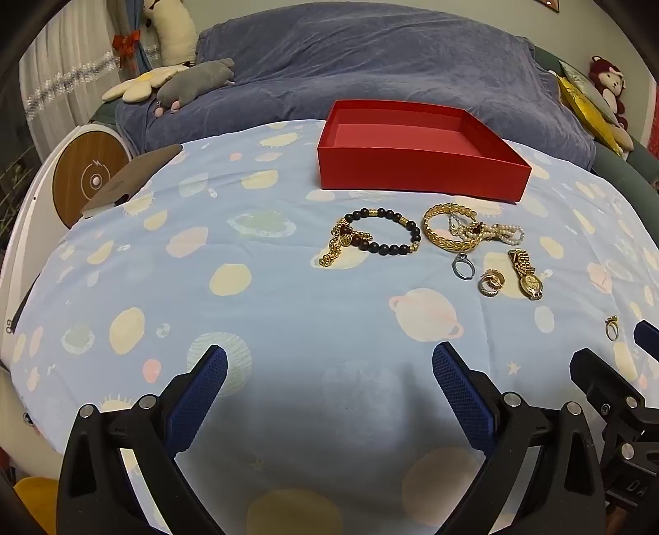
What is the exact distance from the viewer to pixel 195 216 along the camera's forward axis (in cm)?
25.0

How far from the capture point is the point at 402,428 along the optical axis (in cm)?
11.8

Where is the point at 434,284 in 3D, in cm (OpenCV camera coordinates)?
(7.6, 0.6, 17.7)

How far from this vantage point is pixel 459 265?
18.7cm

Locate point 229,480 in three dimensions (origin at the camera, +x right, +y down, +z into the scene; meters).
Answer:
(-0.056, 0.113, 0.100)

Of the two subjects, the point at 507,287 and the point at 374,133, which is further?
the point at 374,133

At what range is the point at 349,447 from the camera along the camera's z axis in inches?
4.45

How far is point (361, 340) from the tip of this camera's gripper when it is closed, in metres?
0.030

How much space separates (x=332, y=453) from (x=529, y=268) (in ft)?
0.661

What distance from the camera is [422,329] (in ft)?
0.508

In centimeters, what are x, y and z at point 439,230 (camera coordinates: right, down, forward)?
(9.8, -4.2, 21.5)

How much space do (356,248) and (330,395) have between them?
4.59 inches

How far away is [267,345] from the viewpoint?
0.506 ft

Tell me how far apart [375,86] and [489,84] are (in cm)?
63.9

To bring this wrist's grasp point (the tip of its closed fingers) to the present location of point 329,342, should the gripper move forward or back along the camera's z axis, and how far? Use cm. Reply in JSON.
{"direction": "forward", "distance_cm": 2.4}

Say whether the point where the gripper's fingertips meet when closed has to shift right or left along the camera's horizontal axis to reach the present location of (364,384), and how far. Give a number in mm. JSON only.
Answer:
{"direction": "right", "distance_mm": 19}

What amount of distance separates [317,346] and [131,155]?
1.271 metres

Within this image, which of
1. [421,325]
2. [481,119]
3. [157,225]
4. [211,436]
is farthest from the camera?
[481,119]

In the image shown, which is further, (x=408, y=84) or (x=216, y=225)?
(x=408, y=84)

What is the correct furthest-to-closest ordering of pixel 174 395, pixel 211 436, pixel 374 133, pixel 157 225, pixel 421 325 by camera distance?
pixel 374 133, pixel 157 225, pixel 421 325, pixel 211 436, pixel 174 395

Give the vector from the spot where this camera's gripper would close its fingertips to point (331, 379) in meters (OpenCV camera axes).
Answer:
(0.001, 0.024, 0.008)

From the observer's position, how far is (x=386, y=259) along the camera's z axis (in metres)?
0.195

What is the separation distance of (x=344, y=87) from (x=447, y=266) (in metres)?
0.840

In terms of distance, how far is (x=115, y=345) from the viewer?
15.3 centimetres

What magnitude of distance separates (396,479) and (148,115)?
4.593 feet

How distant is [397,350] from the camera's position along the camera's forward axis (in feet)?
0.483

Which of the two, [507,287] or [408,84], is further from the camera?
[408,84]
